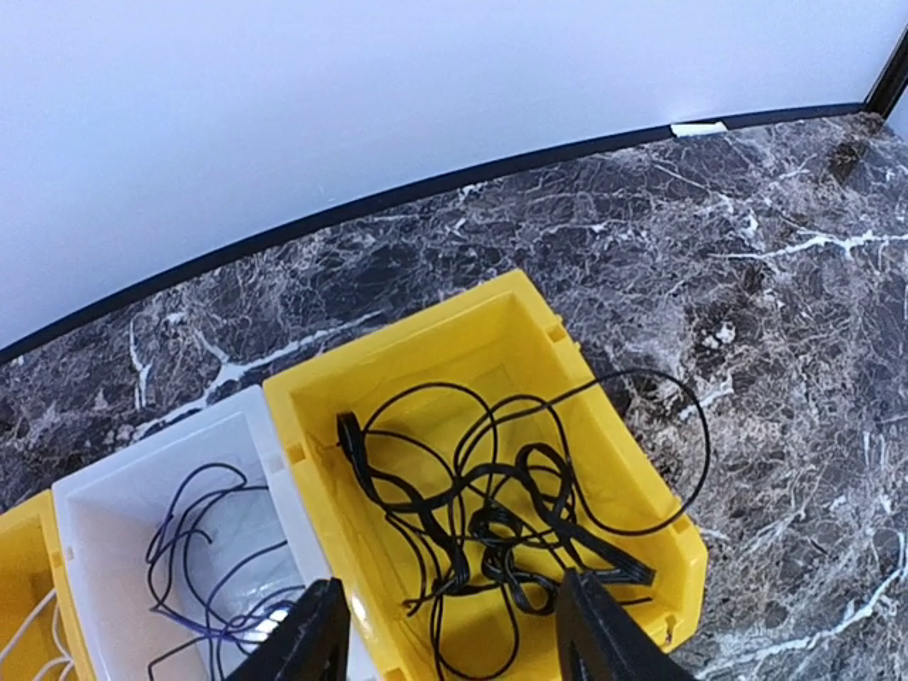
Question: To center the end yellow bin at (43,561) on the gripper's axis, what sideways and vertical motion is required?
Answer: left by 9.0 inches; down by 4.1 inches

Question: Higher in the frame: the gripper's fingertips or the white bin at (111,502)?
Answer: the white bin at (111,502)

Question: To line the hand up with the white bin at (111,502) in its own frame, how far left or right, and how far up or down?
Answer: left by 6.3 inches; down by 2.3 inches

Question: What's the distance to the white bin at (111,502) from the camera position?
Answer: 7.3 inches

